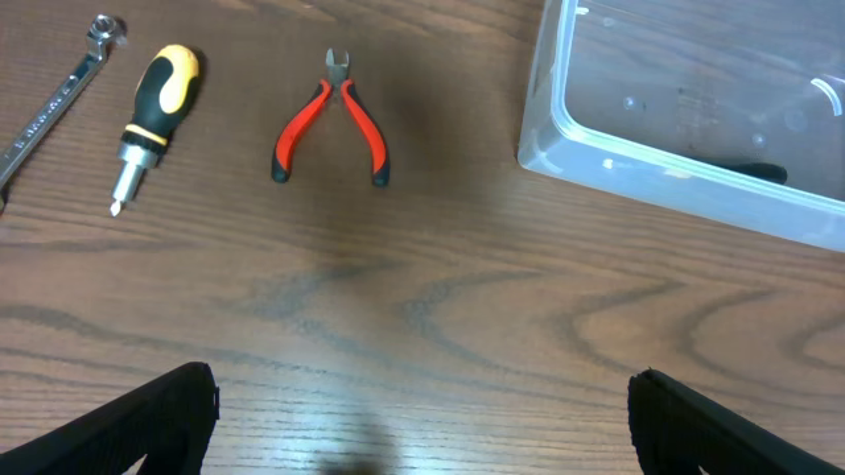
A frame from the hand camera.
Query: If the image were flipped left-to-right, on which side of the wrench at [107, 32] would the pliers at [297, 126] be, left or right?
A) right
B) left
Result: B
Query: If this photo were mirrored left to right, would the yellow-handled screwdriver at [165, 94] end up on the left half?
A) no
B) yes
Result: A
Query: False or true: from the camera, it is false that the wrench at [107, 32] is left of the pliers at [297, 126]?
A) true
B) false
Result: B
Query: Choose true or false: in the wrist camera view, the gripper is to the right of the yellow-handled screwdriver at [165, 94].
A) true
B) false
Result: A
